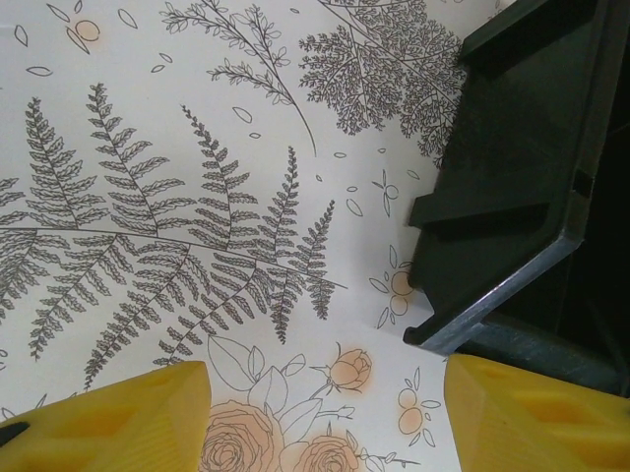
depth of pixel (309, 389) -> 6 inches
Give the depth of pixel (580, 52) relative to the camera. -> 5 inches
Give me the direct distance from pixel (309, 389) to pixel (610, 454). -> 4 inches
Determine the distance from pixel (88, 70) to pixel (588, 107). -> 6 inches
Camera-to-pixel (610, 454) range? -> 2 inches
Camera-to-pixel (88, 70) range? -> 5 inches
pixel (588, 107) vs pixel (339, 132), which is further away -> pixel (339, 132)
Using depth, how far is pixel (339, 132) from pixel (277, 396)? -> 4 inches
